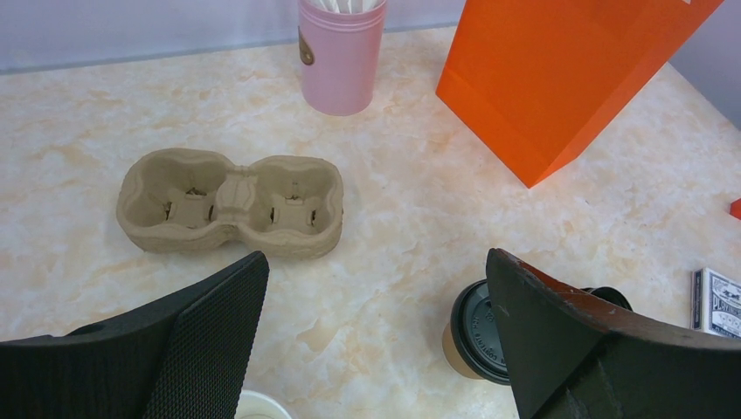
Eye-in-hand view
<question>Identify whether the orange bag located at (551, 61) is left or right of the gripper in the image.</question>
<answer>Right.</answer>
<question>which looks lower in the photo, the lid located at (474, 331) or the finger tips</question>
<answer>The lid located at (474, 331).</answer>
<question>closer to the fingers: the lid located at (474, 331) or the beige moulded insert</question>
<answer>The lid.</answer>
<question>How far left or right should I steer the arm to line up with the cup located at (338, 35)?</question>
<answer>Left: 4.5 cm.</answer>
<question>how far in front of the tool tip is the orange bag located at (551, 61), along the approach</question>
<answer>30.8 cm.</answer>
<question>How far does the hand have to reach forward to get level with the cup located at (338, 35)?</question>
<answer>35.3 cm.</answer>
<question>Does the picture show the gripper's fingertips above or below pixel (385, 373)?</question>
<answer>Above.</answer>
